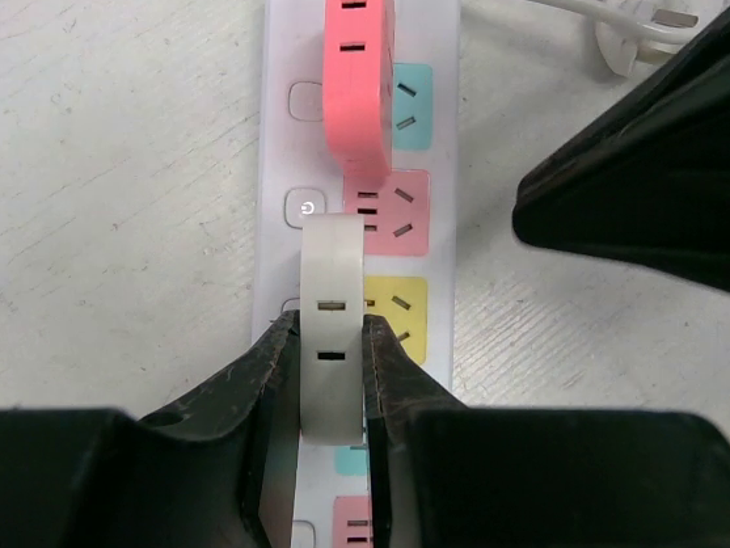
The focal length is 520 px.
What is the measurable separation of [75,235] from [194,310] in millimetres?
60

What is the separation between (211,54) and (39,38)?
7.3 cm

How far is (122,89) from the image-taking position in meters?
0.219

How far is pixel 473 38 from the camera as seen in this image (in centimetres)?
23.7

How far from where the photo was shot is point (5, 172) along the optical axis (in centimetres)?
21.3

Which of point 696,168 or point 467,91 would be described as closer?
point 696,168

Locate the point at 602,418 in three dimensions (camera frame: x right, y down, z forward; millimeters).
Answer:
(16, 10, 35)

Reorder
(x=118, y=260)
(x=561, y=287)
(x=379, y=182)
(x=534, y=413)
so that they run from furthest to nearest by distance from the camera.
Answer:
(x=561, y=287), (x=118, y=260), (x=379, y=182), (x=534, y=413)

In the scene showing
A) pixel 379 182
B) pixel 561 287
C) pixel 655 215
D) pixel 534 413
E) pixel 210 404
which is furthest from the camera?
pixel 561 287

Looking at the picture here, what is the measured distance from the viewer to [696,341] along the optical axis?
0.247 metres

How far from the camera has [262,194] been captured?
21.1cm

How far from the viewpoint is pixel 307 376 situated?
97 mm

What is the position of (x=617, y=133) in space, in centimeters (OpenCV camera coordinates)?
(5.7, -3.2, 11.6)

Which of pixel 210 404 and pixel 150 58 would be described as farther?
pixel 150 58

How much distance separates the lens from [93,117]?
0.217 meters

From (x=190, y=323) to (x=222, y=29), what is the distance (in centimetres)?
13.0

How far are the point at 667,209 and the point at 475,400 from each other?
0.469ft

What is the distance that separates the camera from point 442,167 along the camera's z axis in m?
0.205

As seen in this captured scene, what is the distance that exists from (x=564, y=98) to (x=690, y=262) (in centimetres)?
15.1

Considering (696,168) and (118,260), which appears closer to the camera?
(696,168)

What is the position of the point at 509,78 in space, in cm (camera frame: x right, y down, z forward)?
(6.7, -9.1, 23.9)

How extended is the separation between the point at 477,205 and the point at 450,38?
72mm

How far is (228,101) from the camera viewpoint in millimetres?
224
